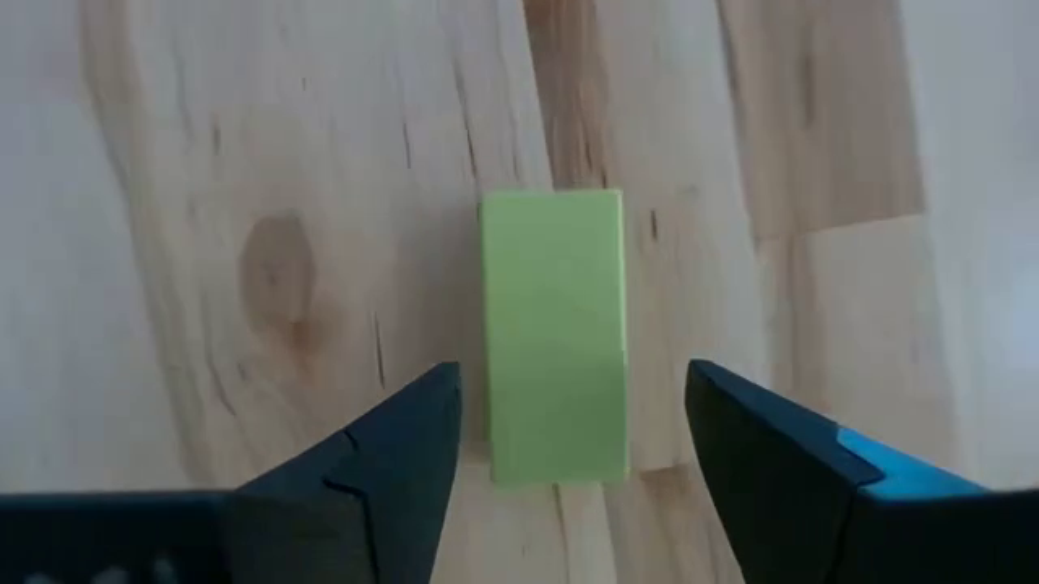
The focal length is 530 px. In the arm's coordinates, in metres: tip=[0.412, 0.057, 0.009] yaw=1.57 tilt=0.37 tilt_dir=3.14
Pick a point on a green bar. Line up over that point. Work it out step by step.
Green bar: pixel (554, 334)
Spot straight below the gripper: (576, 382)
Offset right in the image ≈ -0.005 m
Offset up in the image ≈ 0.010 m
Image right, in the arm's axes = (cos(yaw), sin(yaw)) = (cos(1.57), sin(1.57)) = (0.001, 1.000)
Image up, in the arm's axes = (-sin(yaw), cos(yaw)) = (-1.000, 0.001)
Move = offset right * image right + offset up * image up = -0.005 * (0.001, 1.000) + 0.010 * (-1.000, 0.001) = (-0.010, -0.005) m
Target = tip + move = (0.412, 0.057) + (-0.010, -0.005) = (0.402, 0.052) m
Length of the move = sqrt((-0.010)^2 + (-0.005)^2) = 0.011 m
Lined up before the move (within 0.02 m)? 0.011 < 0.02, so yes
